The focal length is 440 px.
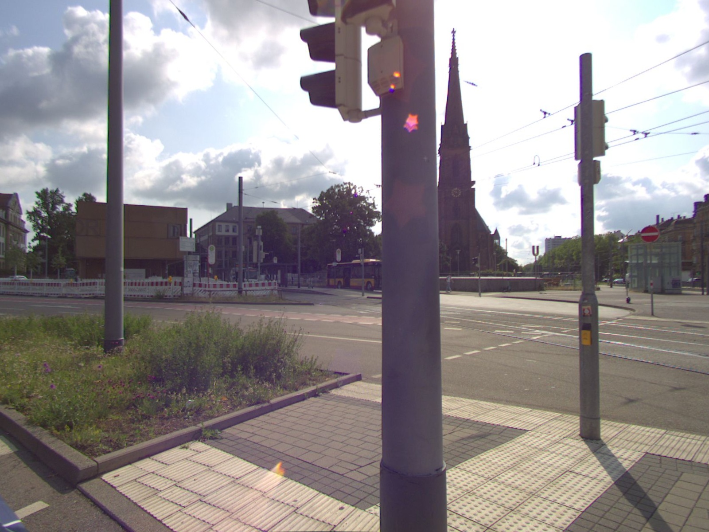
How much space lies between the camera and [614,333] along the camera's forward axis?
37.5 ft

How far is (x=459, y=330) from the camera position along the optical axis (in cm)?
1204

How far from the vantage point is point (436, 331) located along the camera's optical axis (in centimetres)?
1166

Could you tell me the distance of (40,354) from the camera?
6757 mm

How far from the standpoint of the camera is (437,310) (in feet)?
60.8

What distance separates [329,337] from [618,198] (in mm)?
9308

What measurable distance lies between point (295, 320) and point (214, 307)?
6068 millimetres

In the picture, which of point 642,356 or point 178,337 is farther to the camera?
point 642,356

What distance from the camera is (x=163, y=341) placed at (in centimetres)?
750

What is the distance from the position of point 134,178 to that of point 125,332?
8.83ft

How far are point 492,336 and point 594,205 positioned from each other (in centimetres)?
968

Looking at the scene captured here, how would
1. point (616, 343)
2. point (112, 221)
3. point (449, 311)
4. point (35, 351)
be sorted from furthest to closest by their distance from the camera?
1. point (112, 221)
2. point (449, 311)
3. point (616, 343)
4. point (35, 351)

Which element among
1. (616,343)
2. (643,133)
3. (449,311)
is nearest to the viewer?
(643,133)

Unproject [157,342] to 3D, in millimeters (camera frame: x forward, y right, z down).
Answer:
(7763, -3547, 1334)

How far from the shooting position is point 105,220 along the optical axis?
36.3 meters

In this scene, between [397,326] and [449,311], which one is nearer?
[397,326]

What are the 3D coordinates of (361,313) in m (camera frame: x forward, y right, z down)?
(17.07, 0.23, 1.77)

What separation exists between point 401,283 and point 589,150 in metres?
36.1

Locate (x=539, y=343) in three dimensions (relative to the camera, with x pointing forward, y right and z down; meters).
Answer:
(9.78, 3.96, 1.62)

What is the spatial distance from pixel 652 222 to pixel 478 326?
467 inches

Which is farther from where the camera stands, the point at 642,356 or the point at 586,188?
the point at 642,356

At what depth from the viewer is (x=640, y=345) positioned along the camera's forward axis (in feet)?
30.9

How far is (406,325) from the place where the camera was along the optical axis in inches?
507
